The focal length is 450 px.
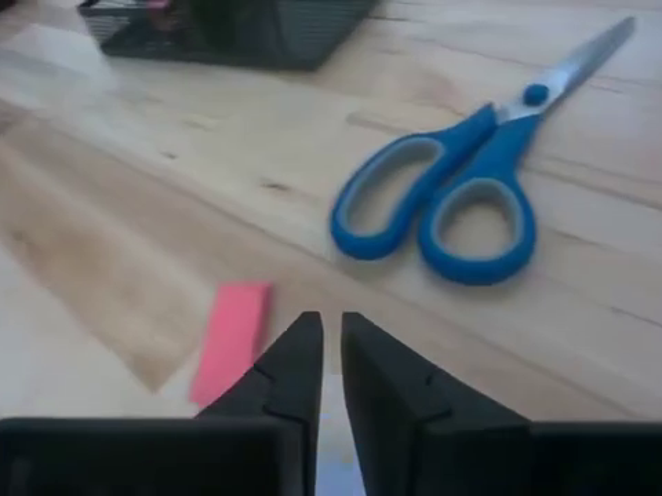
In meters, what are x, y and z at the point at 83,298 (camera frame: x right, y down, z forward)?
(-0.110, 0.022, 0.188)

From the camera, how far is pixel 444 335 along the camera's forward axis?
150 mm

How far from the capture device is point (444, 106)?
22.5 cm

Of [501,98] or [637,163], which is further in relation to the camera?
[501,98]

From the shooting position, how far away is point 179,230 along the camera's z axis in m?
0.203

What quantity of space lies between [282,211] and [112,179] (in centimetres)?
11.0

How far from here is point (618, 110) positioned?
20.2 centimetres

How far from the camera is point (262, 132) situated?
0.240 m

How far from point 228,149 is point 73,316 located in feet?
0.371

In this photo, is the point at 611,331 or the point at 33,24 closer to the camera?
the point at 611,331

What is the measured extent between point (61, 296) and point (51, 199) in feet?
0.258

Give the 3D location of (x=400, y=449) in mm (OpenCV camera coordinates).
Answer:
(10, 30, 66)

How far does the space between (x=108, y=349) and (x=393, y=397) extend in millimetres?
140

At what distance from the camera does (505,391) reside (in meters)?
0.136

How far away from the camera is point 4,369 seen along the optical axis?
0.170 meters

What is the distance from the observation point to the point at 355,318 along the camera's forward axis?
4.03 inches

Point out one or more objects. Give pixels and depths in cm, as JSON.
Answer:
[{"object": "small pink eraser", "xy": [229, 338], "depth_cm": 15.6}]

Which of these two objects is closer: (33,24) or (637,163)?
(637,163)
